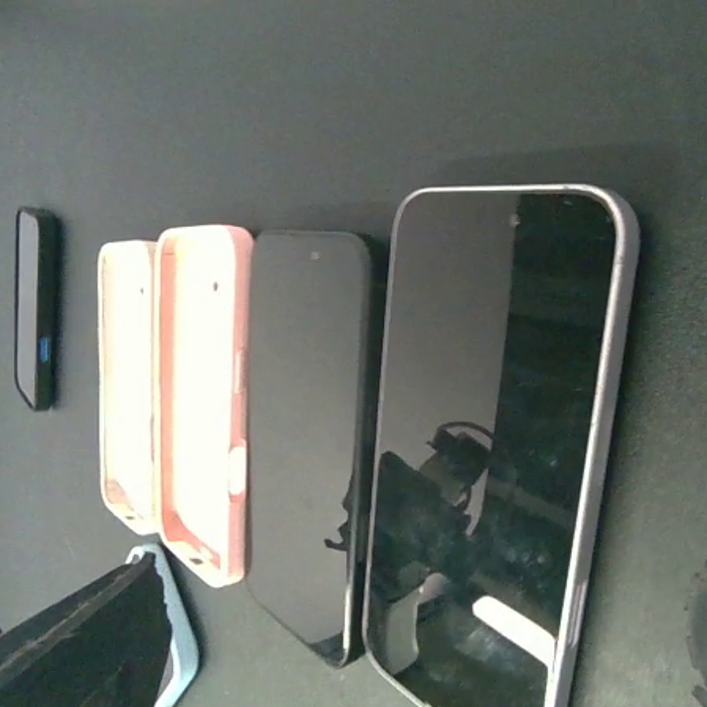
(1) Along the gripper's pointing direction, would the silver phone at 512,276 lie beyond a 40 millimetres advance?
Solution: Yep
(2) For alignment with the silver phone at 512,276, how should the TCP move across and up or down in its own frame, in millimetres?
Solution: Right by 20 millimetres and up by 30 millimetres
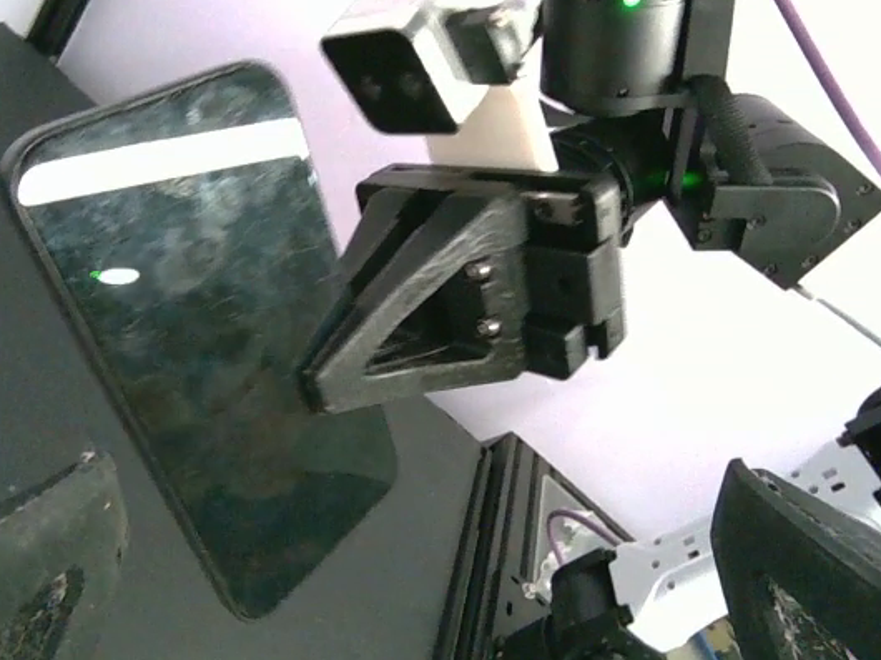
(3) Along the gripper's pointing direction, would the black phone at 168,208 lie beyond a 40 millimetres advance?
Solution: Yep
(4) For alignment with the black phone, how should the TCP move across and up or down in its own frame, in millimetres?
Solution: Left by 58 millimetres and up by 21 millimetres
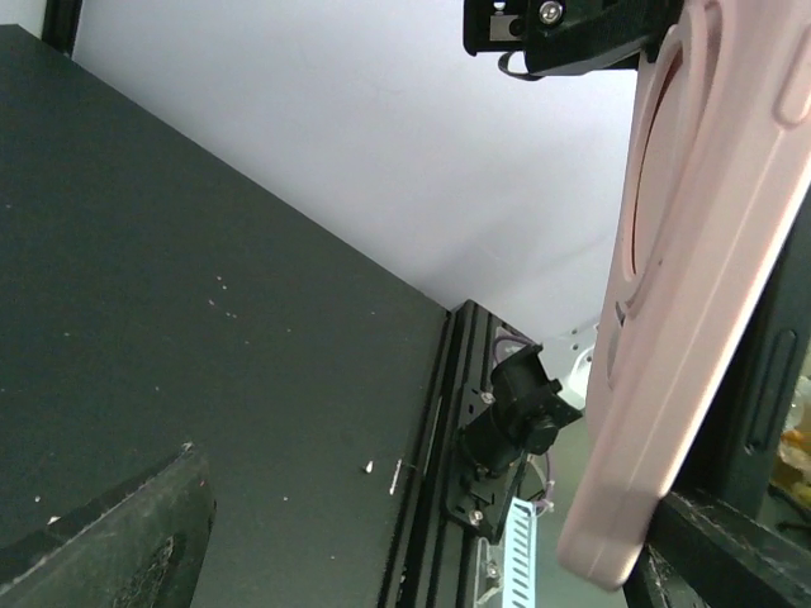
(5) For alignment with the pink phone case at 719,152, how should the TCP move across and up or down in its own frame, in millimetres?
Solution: Right by 43 millimetres and up by 61 millimetres
